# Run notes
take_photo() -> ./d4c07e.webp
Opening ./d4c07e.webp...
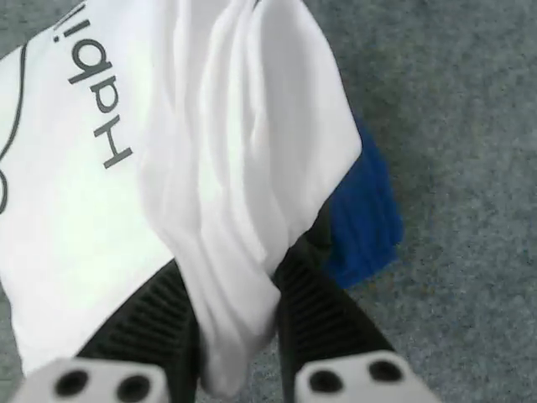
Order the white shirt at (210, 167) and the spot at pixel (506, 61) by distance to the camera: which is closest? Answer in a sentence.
In this photo, of the white shirt at (210, 167) and the spot at pixel (506, 61), the one closer to the camera is the white shirt at (210, 167).
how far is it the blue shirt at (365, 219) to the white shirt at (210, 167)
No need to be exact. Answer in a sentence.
A string stretched from the blue shirt at (365, 219) to the white shirt at (210, 167) would measure 11 centimetres.
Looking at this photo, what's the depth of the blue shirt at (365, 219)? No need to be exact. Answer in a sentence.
The z-distance from the camera to the blue shirt at (365, 219) is 20 centimetres.
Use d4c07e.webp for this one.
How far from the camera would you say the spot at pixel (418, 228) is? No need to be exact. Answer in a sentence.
The range from the camera to the spot at pixel (418, 228) is 23 centimetres.
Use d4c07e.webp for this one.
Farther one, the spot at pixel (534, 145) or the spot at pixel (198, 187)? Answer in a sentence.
Between the spot at pixel (534, 145) and the spot at pixel (198, 187), the more distant from the lens is the spot at pixel (534, 145).
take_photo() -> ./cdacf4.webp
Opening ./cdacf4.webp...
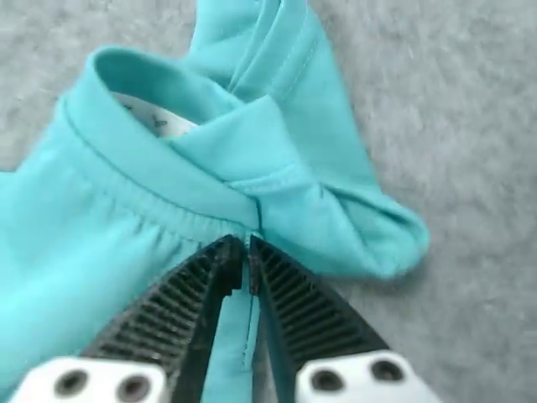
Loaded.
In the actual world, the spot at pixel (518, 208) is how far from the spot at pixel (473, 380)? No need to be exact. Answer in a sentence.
The Euclidean distance from the spot at pixel (518, 208) to the spot at pixel (473, 380) measures 7 centimetres.
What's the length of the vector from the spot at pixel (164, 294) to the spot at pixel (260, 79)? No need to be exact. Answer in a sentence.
The estimated distance from the spot at pixel (260, 79) to the spot at pixel (164, 294) is 8 centimetres.
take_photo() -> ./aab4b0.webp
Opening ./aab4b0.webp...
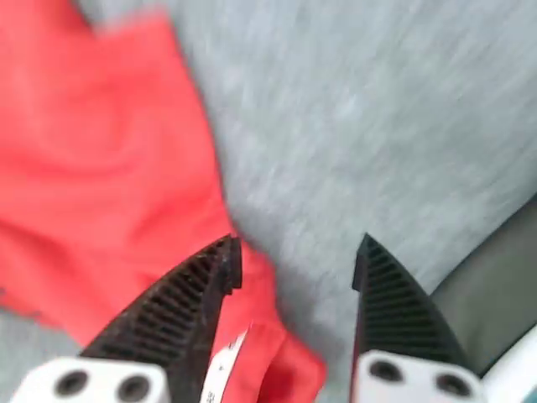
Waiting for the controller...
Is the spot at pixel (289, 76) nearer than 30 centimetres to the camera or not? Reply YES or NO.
YES
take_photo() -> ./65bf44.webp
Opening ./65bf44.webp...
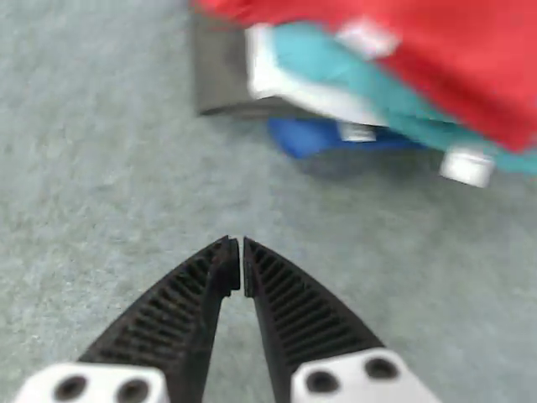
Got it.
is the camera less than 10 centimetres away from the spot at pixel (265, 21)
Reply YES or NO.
NO
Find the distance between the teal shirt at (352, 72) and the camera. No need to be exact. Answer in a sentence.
From the viewpoint of this photo, the teal shirt at (352, 72) is 16 centimetres away.
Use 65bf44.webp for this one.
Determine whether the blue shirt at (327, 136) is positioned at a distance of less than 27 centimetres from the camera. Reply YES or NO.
YES
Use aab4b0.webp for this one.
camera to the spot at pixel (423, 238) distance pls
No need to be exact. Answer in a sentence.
The spot at pixel (423, 238) has a depth from the camera of 19 centimetres.
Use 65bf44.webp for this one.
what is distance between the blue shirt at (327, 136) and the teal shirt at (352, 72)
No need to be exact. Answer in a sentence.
The 3D distance between the blue shirt at (327, 136) and the teal shirt at (352, 72) comes to 4 centimetres.
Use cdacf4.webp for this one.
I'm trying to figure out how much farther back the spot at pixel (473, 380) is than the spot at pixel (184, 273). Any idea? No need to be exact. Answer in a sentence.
How much farther the spot at pixel (473, 380) is than the spot at pixel (184, 273) from the camera: 3 centimetres.
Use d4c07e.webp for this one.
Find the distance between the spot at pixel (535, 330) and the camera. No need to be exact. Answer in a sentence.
The camera depth at the spot at pixel (535, 330) is 24 centimetres.
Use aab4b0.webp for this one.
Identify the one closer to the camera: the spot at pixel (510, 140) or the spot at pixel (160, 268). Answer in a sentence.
Of the spot at pixel (160, 268) and the spot at pixel (510, 140), the one nearer the lens is the spot at pixel (510, 140).
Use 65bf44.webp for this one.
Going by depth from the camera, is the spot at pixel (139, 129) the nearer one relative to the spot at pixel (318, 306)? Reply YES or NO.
NO
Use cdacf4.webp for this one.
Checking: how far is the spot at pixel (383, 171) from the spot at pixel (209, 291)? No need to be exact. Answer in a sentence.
From the spot at pixel (383, 171) to the spot at pixel (209, 291) it is 8 centimetres.
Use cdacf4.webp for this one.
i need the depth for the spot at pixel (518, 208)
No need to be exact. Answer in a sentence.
The spot at pixel (518, 208) is at a depth of 14 centimetres.
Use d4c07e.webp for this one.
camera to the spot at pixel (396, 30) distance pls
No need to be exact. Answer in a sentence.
Relative to the camera, the spot at pixel (396, 30) sits at a depth of 21 centimetres.
